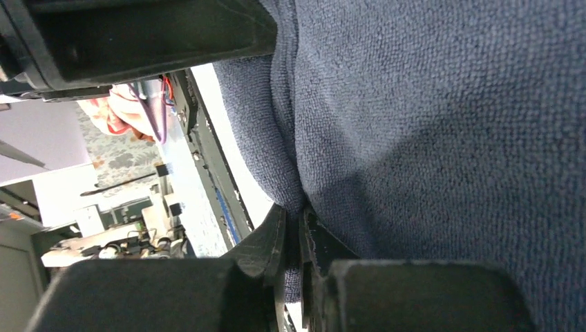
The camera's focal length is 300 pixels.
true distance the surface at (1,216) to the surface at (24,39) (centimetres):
452.0
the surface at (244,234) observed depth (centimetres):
30.3
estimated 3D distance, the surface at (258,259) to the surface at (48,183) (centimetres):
304.2
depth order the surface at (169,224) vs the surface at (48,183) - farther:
surface at (48,183)
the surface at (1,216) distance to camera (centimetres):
327.4
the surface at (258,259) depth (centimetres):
7.6
